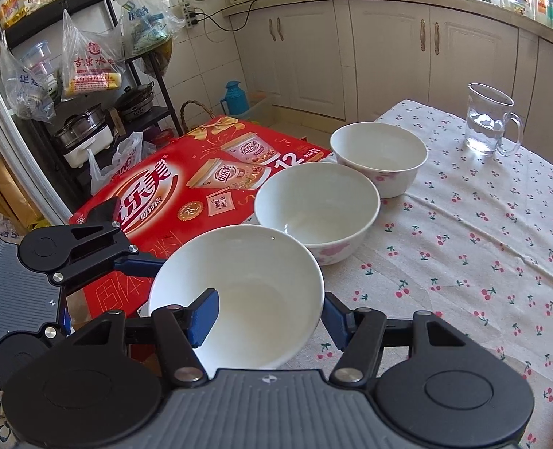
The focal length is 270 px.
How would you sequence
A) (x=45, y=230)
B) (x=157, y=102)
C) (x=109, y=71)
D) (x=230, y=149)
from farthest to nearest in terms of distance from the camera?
(x=157, y=102), (x=109, y=71), (x=230, y=149), (x=45, y=230)

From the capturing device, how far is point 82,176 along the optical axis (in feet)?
3.223

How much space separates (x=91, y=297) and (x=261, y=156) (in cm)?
34.2

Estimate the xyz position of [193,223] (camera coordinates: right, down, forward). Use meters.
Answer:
(-0.112, -0.002, 0.358)

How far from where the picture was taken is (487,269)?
0.679 feet

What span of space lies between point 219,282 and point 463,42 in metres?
1.178

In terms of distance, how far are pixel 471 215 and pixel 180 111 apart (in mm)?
1578

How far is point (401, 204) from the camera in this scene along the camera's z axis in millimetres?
284

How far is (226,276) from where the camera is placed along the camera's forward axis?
0.575 ft

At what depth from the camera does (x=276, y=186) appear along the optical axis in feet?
0.868

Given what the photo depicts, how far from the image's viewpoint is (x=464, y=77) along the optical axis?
2.542 feet

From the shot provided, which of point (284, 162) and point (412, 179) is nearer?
point (412, 179)

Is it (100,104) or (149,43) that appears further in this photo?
(100,104)

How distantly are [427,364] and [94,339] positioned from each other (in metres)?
0.098

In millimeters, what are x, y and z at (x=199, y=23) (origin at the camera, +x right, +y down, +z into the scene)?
(-449, -1211, 1250)

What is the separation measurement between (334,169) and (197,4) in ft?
5.361

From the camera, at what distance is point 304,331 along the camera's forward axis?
0.131 meters

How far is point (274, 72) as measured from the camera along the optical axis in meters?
1.499

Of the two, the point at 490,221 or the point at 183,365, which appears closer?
the point at 183,365

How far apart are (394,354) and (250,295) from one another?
119 millimetres

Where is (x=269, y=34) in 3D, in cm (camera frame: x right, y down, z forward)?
(-3.2, -111.0, 130.2)

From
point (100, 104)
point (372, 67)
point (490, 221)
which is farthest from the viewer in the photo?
point (372, 67)

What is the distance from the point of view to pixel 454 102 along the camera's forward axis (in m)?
0.885
